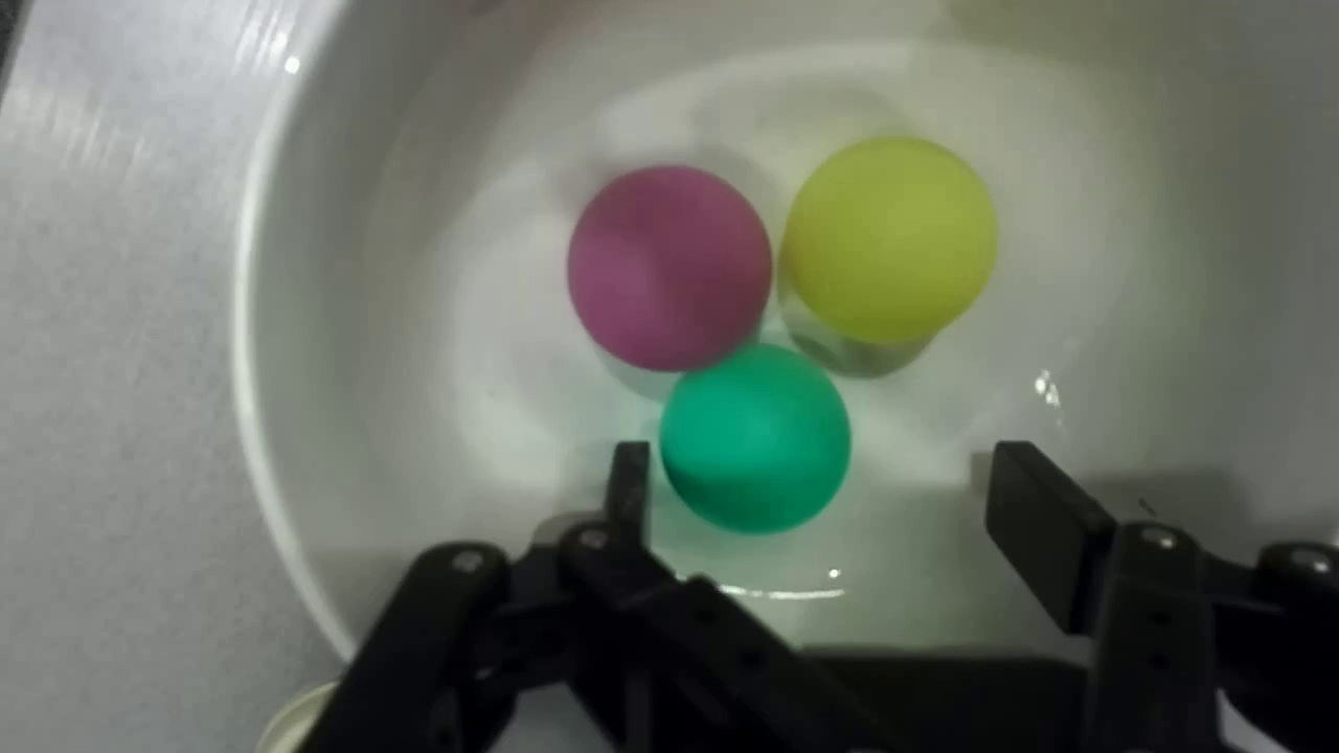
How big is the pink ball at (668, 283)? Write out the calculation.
Real size: about 3.8 cm
Edges: (668, 165), (668, 371)
Size in the image = 371 - 165 = 206 px
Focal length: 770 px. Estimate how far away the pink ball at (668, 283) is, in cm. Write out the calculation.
Depth = focal length * real size / size in the image = 770 * 3.8 / 206 = 14.2 cm
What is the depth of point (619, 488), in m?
0.138
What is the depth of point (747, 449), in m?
0.146
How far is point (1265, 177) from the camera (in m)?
0.132
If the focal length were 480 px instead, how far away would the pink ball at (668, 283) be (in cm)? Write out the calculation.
Depth = focal length * real size / size in the image = 480 * 3.8 / 206 = 8.9 cm
